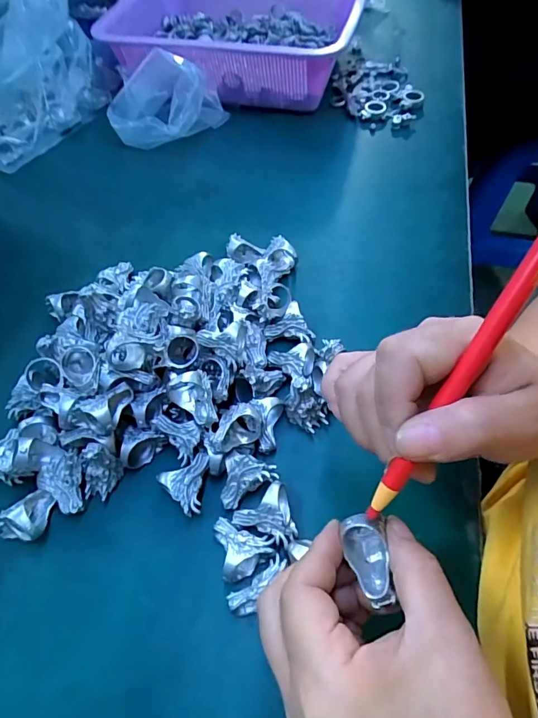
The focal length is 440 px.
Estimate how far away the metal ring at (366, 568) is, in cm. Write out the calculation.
Edge pixels: (361, 513), (375, 611)
True span ≈ 4.4 cm
Apparent span = sqrt((375 - 361)^2 + (611 - 513)^2) = 99 px
Depth = focal length * true span / apparent span = 440 * 4.4 / 99 = 19.6 cm
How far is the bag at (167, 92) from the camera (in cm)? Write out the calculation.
Edge pixels: (115, 132), (205, 74)
True span ≈ 11.9 cm
Apparent span = sqrt((205 - 115)^2 + (132 - 74)^2) = 107 px
Depth = focal length * true span / apparent span = 440 * 11.9 / 107 = 48.9 cm
